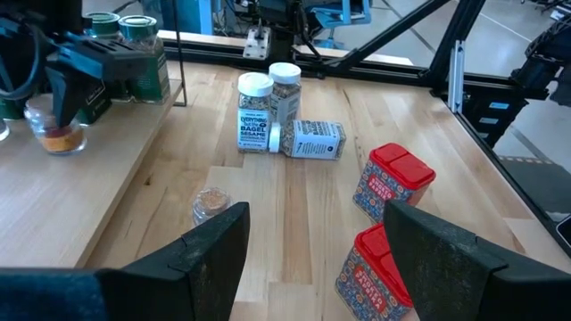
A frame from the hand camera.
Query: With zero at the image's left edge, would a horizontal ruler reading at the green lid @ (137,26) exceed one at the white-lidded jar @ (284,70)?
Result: no
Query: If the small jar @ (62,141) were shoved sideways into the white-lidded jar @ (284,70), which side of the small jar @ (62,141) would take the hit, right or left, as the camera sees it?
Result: right
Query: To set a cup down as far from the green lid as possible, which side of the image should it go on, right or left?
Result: right
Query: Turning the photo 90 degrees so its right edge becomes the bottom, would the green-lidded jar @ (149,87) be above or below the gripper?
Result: above
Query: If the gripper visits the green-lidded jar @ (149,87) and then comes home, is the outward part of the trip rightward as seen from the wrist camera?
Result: no
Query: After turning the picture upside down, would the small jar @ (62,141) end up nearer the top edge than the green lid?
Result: yes
